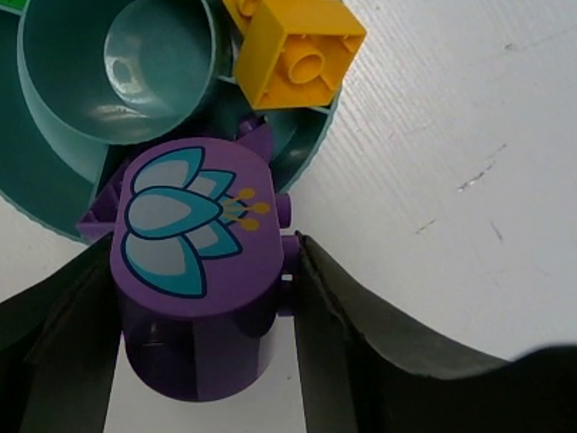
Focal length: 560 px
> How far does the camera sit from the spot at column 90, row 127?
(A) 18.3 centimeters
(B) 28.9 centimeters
A
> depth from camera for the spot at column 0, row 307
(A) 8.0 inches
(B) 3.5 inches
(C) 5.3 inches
B
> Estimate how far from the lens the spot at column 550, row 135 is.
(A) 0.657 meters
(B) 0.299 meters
B
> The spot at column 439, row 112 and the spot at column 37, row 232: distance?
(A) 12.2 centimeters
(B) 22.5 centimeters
B
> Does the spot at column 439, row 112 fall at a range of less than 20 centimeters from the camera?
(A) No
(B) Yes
A
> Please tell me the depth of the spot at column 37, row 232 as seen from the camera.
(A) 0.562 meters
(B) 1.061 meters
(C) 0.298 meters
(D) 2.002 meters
C
